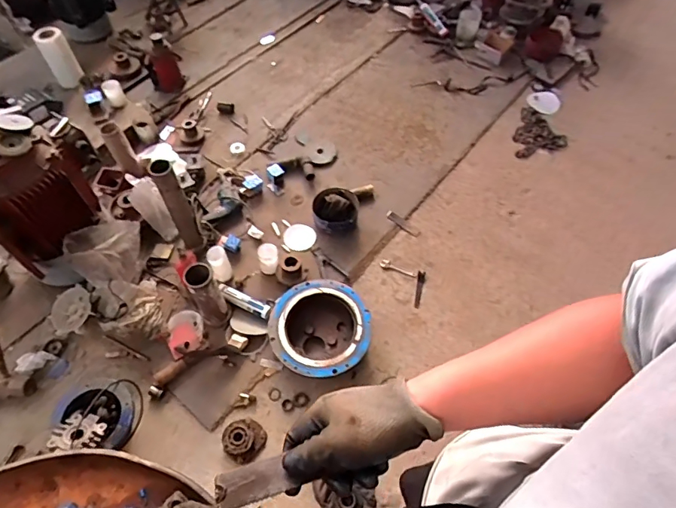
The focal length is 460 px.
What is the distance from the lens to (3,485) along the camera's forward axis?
0.65 m

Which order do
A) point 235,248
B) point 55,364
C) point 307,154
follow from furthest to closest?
1. point 307,154
2. point 235,248
3. point 55,364

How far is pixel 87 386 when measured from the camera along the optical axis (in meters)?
1.55

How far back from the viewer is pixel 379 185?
2.37 m

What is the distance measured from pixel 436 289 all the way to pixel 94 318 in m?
1.37

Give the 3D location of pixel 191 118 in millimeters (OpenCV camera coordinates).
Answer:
(-862, -795, 2734)

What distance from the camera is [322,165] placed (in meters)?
2.46

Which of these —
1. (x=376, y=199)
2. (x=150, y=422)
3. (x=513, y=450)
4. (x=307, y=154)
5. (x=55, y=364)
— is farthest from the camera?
(x=307, y=154)

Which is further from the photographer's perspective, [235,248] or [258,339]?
[235,248]

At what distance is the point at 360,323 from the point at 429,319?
31.0 centimetres

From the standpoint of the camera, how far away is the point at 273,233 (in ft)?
6.97

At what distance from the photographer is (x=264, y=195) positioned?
2314 mm

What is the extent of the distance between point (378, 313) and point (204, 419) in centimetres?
75.4

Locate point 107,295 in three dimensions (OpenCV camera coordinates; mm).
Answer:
(-876, 156, 1764)

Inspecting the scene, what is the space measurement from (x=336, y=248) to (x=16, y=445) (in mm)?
1355

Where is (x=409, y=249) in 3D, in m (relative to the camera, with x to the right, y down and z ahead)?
(0.321, -0.019, 2.096)

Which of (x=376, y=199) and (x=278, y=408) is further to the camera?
(x=376, y=199)

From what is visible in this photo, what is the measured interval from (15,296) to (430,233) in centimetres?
177.7

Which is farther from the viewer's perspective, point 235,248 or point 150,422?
point 235,248

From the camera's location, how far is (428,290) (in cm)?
195.2

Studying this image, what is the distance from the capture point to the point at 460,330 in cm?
181.1

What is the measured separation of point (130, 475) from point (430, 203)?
1.90 m

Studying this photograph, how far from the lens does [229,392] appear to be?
1.68 meters
